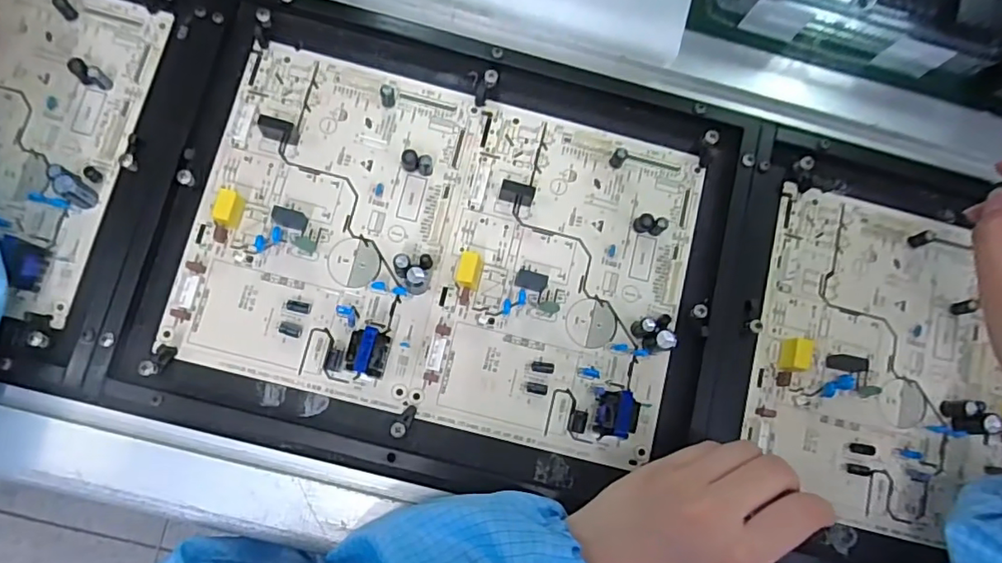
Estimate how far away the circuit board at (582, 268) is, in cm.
33.6
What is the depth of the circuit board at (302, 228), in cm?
33.1
